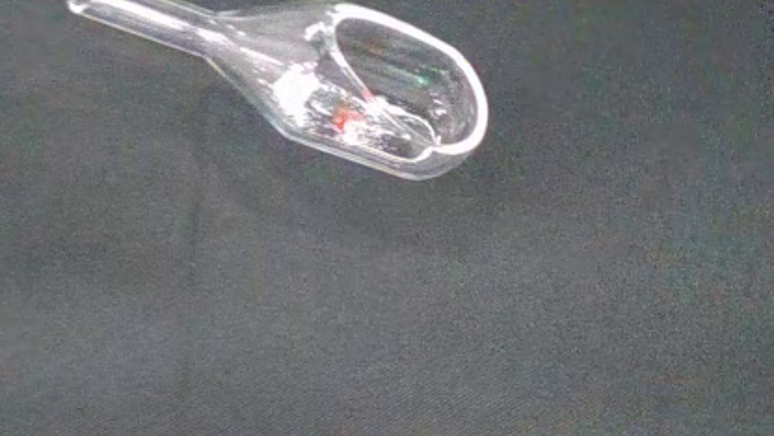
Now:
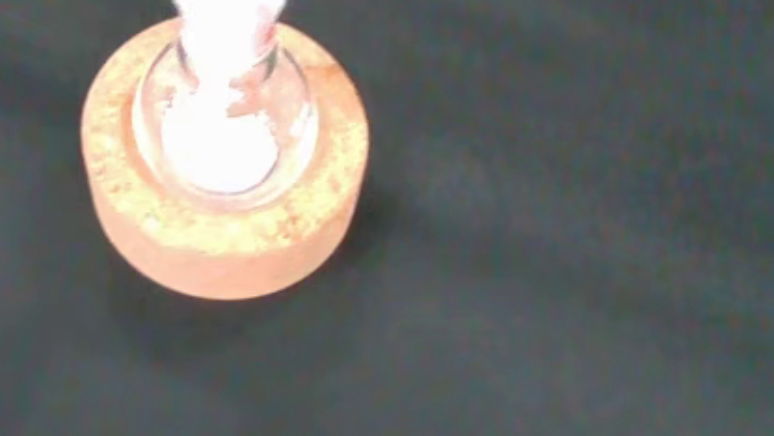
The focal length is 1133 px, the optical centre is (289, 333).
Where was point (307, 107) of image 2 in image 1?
out of view
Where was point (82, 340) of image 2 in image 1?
out of view
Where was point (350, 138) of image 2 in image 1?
out of view
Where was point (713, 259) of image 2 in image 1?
out of view
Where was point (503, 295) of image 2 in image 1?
out of view
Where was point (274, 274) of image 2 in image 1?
out of view
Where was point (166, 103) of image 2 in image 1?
out of view
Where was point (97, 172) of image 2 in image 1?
out of view
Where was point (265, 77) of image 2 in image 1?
out of view
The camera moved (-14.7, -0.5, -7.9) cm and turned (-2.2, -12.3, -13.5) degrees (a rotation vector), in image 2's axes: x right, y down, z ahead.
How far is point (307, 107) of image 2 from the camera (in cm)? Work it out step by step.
Match in image 1: out of view, so can't triangulate
Estimated depth ≈ 30.8 cm
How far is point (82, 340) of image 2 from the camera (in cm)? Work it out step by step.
Match in image 1: out of view, so can't triangulate
Estimated depth ≈ 31.5 cm
